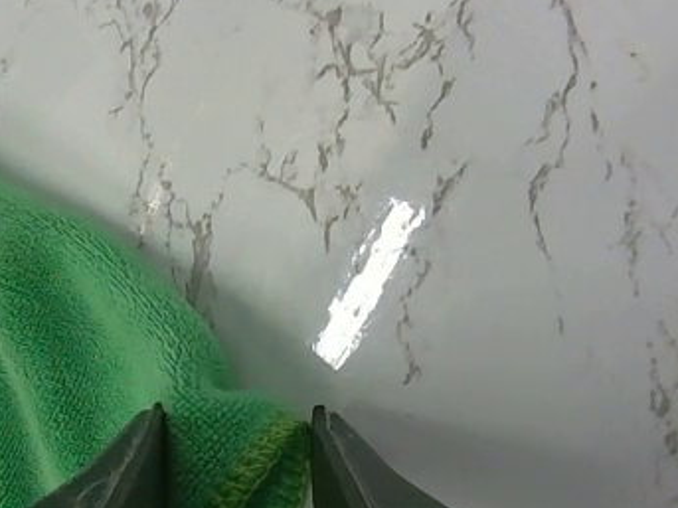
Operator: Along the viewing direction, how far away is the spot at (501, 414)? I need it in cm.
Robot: 13.7 cm, roughly.
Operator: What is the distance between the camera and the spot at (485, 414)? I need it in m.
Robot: Close to 0.138 m.
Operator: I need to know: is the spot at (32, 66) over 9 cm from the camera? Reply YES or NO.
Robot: YES.
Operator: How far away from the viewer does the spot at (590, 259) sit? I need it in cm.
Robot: It's 13.2 cm away.
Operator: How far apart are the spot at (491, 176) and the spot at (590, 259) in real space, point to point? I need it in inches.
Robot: 0.9 in or so.
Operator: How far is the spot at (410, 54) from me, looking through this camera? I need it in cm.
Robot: Roughly 14.5 cm from the viewpoint.
